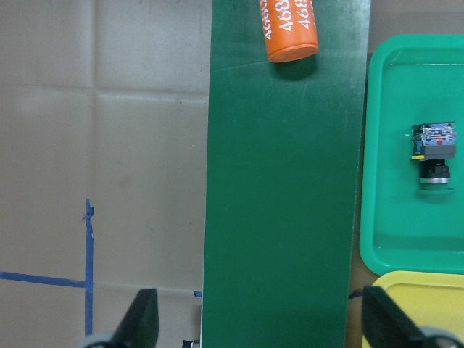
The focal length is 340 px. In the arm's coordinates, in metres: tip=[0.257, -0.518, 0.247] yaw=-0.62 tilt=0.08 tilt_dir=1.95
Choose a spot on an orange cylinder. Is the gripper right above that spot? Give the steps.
Orange cylinder: at (288, 25)
Spot straight below the gripper: (257, 223)
Error right in the picture ≈ 0.027 m
Error up in the picture ≈ 0.177 m
Picture right, in the arm's axes = (cos(yaw), sin(yaw)) = (cos(-0.62), sin(-0.62)) = (0.814, -0.581)
Picture up, in the arm's axes = (-sin(yaw), cos(yaw)) = (0.581, 0.814)
Move = error right × picture right + error up × picture up = 0.027 × (0.814, -0.581) + 0.177 × (0.581, 0.814) = (0.125, 0.128) m
Target = tip + move = (0.257, -0.518) + (0.125, 0.128) = (0.382, -0.390) m
Length of the move = √(0.125² + 0.128²) = 0.179 m
Lined up (within 0.02 m)? 0.179 ≥ 0.02, so no
